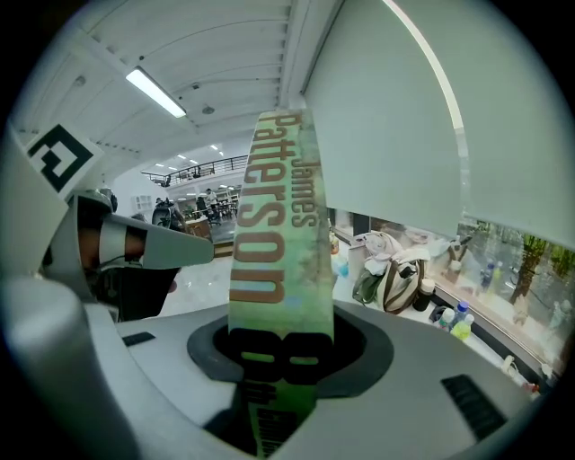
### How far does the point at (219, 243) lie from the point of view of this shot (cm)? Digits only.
283.0

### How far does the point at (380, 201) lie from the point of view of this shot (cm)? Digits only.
76.0

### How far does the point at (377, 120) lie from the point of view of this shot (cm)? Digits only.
60.1

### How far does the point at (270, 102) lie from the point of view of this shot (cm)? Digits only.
218.0

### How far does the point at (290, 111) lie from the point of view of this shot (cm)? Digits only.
9.7

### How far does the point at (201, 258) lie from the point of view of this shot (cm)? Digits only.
12.3

